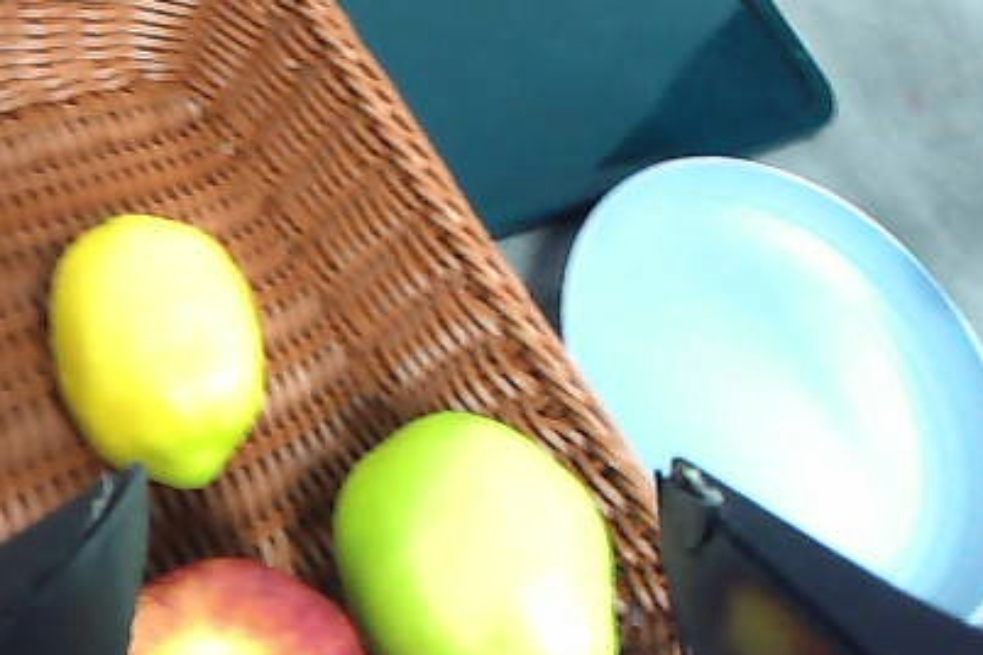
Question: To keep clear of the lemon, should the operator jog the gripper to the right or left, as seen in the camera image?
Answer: right

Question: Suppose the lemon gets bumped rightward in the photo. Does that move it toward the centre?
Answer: yes

